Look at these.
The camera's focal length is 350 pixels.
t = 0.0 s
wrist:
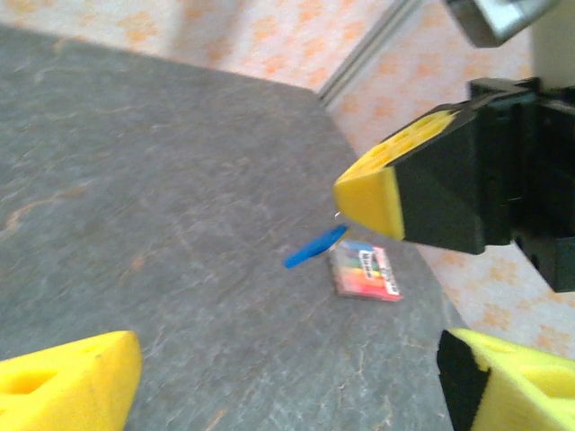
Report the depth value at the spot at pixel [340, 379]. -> approx. 43.4 centimetres
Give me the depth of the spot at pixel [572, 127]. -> approx. 11.7 centimetres
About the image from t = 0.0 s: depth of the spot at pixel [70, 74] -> approx. 44.6 centimetres
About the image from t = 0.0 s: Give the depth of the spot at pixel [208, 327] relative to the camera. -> approx. 37.1 centimetres
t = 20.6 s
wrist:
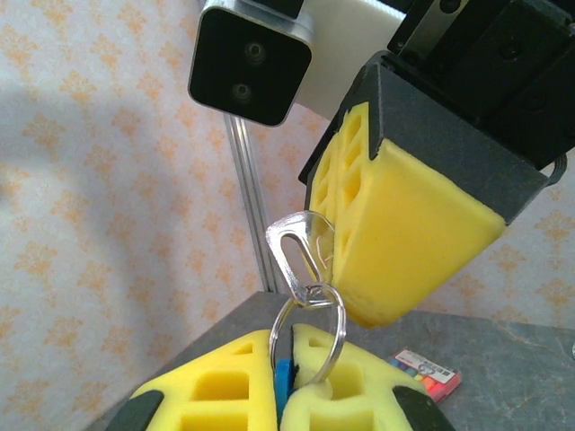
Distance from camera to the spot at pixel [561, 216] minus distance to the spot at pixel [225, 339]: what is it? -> approx. -16.2 centimetres
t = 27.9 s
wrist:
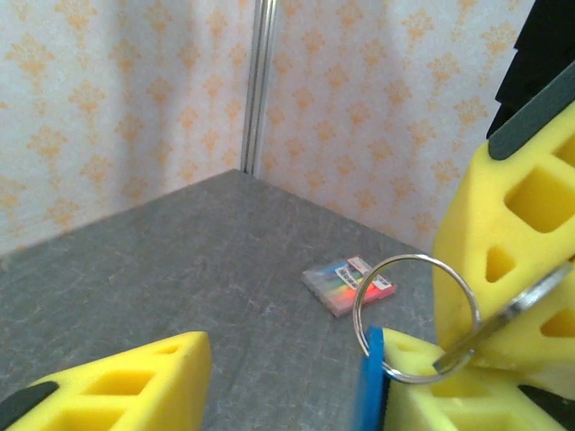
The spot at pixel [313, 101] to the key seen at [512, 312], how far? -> approx. 82.1 centimetres
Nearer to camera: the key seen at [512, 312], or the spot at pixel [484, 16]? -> the key seen at [512, 312]
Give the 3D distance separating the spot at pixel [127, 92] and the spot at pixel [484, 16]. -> approx. 63.2 centimetres
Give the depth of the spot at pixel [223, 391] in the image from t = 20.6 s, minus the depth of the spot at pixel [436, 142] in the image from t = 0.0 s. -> -6.4 centimetres
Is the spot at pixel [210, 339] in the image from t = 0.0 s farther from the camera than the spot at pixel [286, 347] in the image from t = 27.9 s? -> nope
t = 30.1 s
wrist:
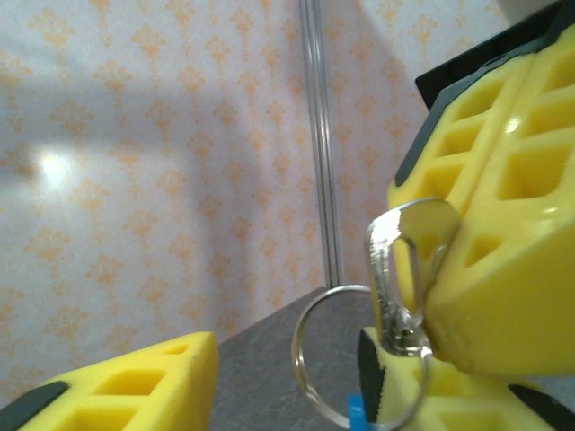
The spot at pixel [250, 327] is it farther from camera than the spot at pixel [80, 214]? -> yep
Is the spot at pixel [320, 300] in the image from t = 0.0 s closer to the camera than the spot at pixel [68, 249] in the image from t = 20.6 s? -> yep
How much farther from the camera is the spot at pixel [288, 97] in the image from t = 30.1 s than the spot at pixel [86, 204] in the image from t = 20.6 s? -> 25.5 centimetres
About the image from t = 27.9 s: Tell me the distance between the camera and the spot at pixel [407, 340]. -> approx. 8.1 centimetres
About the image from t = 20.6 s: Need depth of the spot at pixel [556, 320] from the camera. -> approx. 62.6 centimetres
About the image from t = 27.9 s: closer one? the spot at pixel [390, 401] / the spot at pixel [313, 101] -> the spot at pixel [390, 401]
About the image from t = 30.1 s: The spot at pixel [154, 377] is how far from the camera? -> approx. 7.2 centimetres
